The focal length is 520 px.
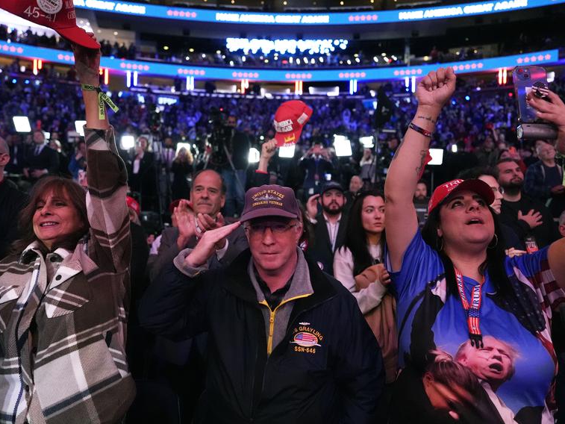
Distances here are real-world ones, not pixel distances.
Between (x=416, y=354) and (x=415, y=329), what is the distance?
9 centimetres

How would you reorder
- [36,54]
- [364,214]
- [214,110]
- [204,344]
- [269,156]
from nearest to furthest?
[204,344] → [364,214] → [269,156] → [214,110] → [36,54]

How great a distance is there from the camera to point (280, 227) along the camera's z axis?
7.26ft

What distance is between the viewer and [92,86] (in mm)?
1993

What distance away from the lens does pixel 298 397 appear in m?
2.05

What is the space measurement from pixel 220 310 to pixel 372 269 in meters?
1.06

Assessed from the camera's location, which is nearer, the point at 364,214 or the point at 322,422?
the point at 322,422

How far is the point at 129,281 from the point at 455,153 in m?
6.42

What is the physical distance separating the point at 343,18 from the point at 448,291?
1365 inches

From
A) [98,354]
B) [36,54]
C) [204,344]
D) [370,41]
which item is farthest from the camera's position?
[370,41]

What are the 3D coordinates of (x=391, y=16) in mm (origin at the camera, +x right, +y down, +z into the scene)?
(6910, -12422, 33132)

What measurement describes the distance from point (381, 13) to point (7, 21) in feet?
75.3

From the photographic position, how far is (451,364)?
192 centimetres

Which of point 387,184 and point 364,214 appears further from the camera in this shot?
point 364,214

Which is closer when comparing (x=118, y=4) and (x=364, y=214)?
(x=364, y=214)

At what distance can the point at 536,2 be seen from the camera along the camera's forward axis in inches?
1116

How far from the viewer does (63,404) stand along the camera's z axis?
6.19 ft

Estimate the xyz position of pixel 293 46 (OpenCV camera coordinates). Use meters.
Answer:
(0.77, -11.33, 35.84)

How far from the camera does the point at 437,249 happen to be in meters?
2.26

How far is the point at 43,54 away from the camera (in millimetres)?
29408

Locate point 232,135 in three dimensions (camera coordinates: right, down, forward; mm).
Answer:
(-716, -1095, 7487)

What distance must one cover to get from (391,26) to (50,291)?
3639cm

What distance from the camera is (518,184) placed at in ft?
14.4
